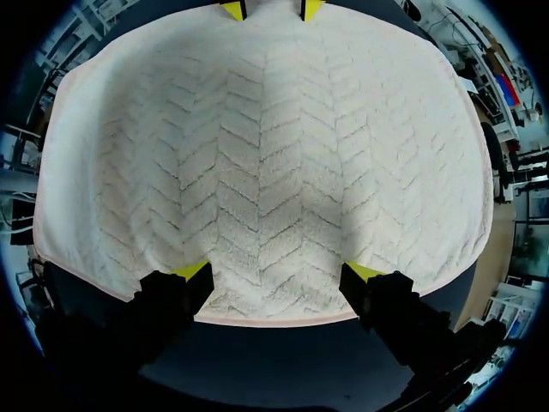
What depth would a depth sensor at the camera report for the surface at <245, 177>?
Options: 10.4 centimeters | 21.5 centimeters
Answer: 10.4 centimeters
Could you work out the distance between the surface at <153, 224> and the surface at <344, 219>?
Options: 12.6 centimeters | 24.1 centimeters | 6.6 centimeters
Answer: 12.6 centimeters
How far from the camera would you say the surface at <265, 293> is?
Options: 10.2 centimeters | 15.7 centimeters
Answer: 10.2 centimeters
Camera distance of the surface at <153, 224>?
Options: 5.2 centimeters | 10.1 centimeters | 37.9 centimeters | 19.6 centimeters
Answer: 10.1 centimeters
Could you estimate how far the surface at <252, 61> is from the camera?
Options: 10.9 centimeters | 5.2 centimeters | 1.2 centimeters | 2.5 centimeters
Answer: 10.9 centimeters
